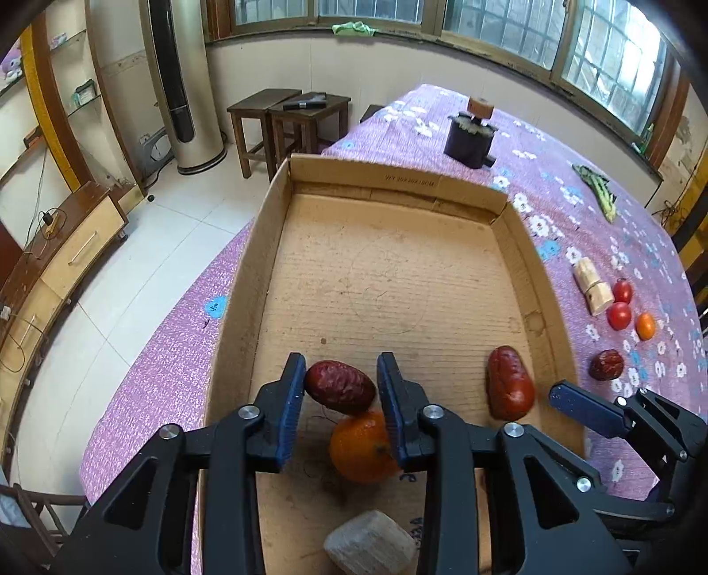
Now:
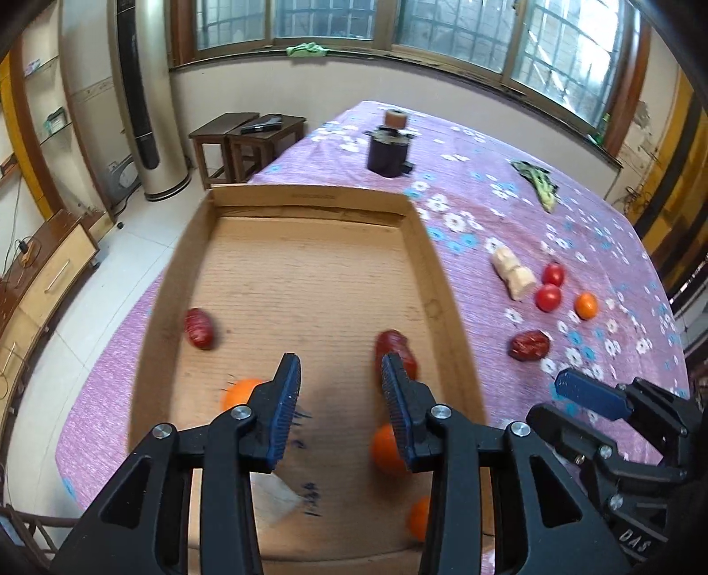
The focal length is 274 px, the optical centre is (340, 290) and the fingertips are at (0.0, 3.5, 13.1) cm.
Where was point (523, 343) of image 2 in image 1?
[605, 362]
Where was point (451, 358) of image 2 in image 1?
[554, 378]
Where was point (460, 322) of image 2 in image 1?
[567, 340]
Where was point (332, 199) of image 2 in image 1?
[429, 186]
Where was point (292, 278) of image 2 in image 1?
[393, 276]
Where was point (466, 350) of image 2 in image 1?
[572, 371]
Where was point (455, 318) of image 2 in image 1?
[563, 335]
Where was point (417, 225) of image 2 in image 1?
[517, 227]
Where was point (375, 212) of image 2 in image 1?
[470, 207]
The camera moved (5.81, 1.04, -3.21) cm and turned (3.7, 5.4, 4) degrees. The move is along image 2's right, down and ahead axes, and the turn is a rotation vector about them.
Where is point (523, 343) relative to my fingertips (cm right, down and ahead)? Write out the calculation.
Match in image 1: (605, 362)
Lens distortion: too large to triangulate
Depth ≈ 18.8 cm
Right of the camera ≈ 15.2 cm
Down from the camera ≈ 4.4 cm
Offset = (right, down, depth) − fingertips = (15.2, 4.4, 18.8) − (0.0, 3.5, 13.1) = (15.2, 0.9, 5.7) cm
Is that point where the fingertips would close? no
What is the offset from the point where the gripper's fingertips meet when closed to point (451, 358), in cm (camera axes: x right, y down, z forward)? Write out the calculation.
Match in image 1: (554, 378)
Lens distortion: too large to triangulate
Depth ≈ 18.0 cm
Right of the camera ≈ 7.9 cm
Down from the camera ≈ 4.9 cm
Offset = (right, down, depth) − fingertips = (7.9, 4.9, 18.0) − (0.0, 3.5, 13.1) = (7.9, 1.4, 4.9) cm
Is that point where the fingertips would close? no
